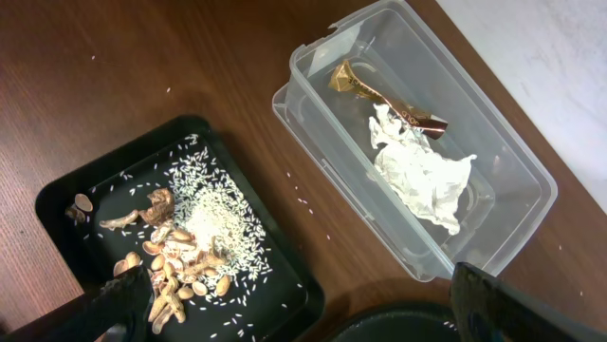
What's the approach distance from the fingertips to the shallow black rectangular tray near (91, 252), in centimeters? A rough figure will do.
18 cm
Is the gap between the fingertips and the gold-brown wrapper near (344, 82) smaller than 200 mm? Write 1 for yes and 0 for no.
0
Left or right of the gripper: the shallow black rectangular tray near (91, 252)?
left
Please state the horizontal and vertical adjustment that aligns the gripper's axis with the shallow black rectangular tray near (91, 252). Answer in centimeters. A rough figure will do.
23 cm to the left; 15 cm down
